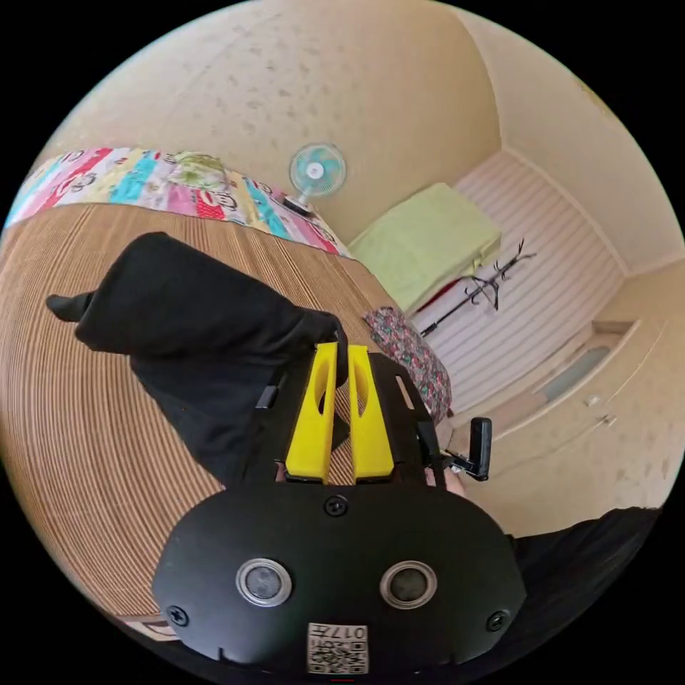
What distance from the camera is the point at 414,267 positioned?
193.6 cm

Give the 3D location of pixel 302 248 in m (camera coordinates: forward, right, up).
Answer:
(0.880, -0.210, 0.472)

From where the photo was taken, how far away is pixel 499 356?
1.973 metres

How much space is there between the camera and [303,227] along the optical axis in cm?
107.9

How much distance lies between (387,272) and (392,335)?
1.460 m

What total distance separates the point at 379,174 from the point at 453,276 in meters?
1.301

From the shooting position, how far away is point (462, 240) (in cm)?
170.0

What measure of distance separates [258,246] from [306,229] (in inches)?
22.45

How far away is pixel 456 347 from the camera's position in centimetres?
227.0

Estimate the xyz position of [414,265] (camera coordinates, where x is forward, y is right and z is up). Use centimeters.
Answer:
(193.8, 70.7, 85.9)

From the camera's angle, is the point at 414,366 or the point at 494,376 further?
the point at 494,376

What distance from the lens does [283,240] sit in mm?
813

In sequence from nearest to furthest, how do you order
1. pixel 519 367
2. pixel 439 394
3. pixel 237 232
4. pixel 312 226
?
pixel 237 232, pixel 439 394, pixel 312 226, pixel 519 367

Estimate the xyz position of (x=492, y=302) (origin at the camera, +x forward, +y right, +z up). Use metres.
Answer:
(1.887, 1.646, 0.517)

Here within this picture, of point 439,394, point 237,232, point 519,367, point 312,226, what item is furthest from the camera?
point 519,367

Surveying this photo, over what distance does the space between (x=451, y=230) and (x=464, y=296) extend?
75.6cm

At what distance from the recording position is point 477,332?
2102mm

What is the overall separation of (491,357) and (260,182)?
9.403 ft

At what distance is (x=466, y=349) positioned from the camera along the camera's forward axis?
7.220 feet

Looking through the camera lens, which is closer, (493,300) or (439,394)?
(439,394)

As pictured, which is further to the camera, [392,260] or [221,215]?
[392,260]

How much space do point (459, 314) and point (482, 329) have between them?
33.1 cm

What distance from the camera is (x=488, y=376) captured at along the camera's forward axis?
2.064 m
